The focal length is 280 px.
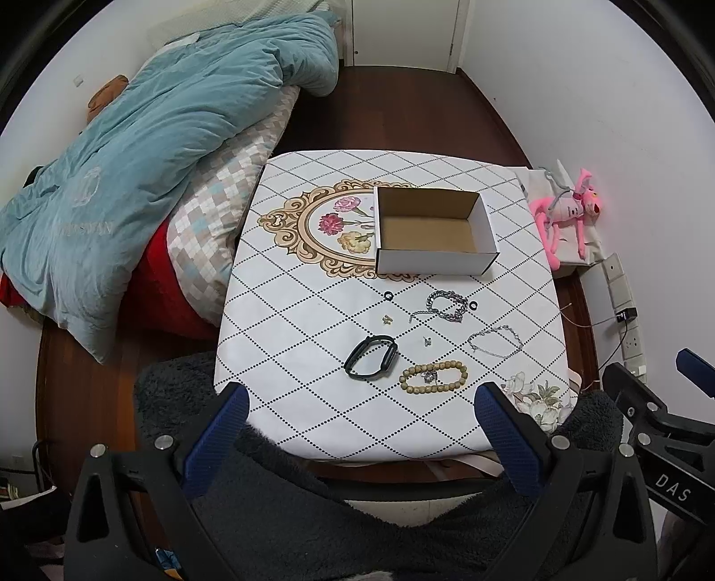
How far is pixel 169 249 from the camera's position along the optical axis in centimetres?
40.1

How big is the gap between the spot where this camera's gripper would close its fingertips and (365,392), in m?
0.24

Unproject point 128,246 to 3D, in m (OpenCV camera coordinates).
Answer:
(-0.410, -0.102, 0.346)

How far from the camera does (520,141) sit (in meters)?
1.08

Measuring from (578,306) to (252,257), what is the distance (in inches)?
43.49

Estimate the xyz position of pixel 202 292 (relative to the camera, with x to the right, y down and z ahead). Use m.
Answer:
(-0.294, -0.021, 0.450)

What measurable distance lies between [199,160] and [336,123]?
3.461ft

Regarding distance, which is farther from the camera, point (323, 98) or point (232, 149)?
point (323, 98)

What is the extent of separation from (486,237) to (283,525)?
1.601 ft

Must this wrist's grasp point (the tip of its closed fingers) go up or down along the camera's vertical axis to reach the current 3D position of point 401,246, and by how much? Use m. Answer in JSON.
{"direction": "up", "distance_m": 0.129}

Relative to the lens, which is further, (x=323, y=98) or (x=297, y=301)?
(x=323, y=98)

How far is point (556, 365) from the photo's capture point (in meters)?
0.36

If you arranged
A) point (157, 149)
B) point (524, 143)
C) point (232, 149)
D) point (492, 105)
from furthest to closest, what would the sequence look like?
1. point (492, 105)
2. point (524, 143)
3. point (232, 149)
4. point (157, 149)

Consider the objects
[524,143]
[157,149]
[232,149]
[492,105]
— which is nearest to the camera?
[157,149]

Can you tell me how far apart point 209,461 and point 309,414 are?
29.2 centimetres

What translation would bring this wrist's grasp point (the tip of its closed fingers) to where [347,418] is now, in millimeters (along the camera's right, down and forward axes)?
(-17, 119, 214)

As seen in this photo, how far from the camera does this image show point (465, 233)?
1.462ft

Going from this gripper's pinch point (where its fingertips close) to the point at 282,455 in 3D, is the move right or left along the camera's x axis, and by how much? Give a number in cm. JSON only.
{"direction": "left", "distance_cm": 9.9}

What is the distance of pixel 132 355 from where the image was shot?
2.662ft

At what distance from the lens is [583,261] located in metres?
0.72

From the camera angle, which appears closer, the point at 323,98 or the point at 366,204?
the point at 366,204

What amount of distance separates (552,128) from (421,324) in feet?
3.87

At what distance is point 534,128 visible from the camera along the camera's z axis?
93.8 cm

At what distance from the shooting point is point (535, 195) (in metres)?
0.81

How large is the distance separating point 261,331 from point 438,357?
10.23 inches

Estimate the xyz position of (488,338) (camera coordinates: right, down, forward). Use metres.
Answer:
(0.195, 0.052, 0.382)

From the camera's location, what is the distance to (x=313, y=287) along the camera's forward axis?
0.41 m
